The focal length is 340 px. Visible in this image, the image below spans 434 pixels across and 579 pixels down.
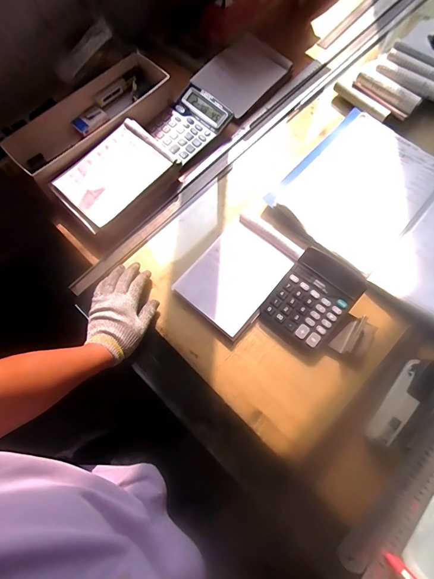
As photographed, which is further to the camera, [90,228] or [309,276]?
[90,228]

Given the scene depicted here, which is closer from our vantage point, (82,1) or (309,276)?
(309,276)

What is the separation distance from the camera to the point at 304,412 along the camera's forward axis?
537mm

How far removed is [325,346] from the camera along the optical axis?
56.6cm

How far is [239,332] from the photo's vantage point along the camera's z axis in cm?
57.4

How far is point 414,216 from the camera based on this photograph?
637mm

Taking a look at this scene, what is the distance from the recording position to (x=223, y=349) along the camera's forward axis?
574 mm

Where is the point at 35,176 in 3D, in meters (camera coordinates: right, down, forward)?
(-0.345, -0.214, 0.641)

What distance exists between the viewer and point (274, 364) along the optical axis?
56.4cm

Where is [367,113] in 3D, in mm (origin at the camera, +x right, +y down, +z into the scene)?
(320, -376, 719)

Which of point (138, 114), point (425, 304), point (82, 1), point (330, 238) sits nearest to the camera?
point (425, 304)

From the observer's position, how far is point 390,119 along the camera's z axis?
72.7 cm

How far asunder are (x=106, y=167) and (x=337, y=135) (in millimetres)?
489

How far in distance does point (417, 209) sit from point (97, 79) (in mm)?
732

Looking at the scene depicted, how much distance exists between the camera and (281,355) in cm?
56.7

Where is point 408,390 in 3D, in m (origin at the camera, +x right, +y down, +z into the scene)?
(0.280, 0.148, 0.492)

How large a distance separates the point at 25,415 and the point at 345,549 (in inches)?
17.74

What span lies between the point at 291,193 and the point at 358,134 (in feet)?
0.69

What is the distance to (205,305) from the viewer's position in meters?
0.57

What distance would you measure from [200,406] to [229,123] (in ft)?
1.94

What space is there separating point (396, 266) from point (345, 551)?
444 millimetres

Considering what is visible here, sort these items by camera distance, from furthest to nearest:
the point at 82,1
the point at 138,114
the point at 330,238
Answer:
the point at 82,1
the point at 138,114
the point at 330,238

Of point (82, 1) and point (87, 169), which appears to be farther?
point (82, 1)
